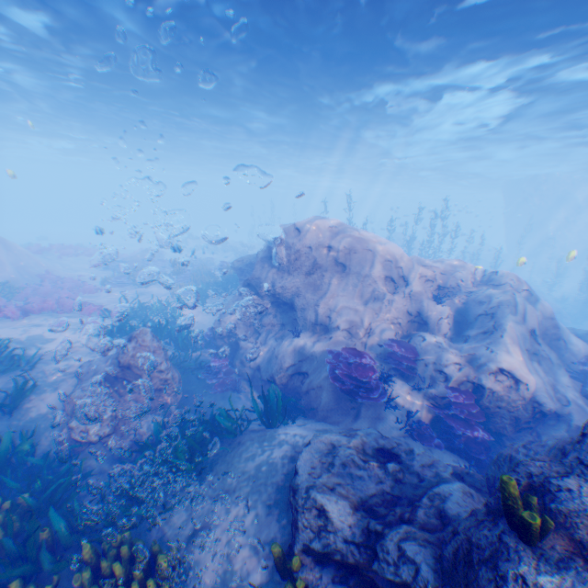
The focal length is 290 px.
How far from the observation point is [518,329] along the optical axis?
870cm

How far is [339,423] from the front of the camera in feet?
25.1

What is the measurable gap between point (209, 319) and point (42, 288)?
1105 centimetres

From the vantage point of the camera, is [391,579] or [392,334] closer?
[391,579]

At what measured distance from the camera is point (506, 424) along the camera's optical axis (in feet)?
24.3

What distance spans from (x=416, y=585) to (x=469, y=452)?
4.45m

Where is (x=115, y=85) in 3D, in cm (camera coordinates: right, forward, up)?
(-1104, 1816, 1285)

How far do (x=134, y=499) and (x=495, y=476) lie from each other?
676cm

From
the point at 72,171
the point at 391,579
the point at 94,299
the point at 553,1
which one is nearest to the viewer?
the point at 391,579

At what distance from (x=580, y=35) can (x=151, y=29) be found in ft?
53.9

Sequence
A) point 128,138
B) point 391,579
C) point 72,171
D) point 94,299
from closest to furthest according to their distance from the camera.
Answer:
point 391,579
point 94,299
point 128,138
point 72,171

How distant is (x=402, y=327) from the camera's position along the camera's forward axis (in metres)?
10.2

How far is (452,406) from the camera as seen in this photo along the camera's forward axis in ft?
24.8

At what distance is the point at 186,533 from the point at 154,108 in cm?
2600

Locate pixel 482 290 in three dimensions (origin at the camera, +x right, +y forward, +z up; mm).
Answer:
(6919, 10773, 118)

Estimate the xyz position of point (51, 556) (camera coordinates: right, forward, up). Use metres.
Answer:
(-3.78, 4.59, -4.10)

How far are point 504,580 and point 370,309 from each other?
301 inches

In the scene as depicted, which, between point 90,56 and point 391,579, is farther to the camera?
point 90,56

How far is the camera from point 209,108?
21062 mm

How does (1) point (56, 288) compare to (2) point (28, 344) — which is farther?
(1) point (56, 288)

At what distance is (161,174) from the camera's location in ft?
211

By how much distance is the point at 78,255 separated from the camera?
26609 millimetres

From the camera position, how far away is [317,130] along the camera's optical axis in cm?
2455
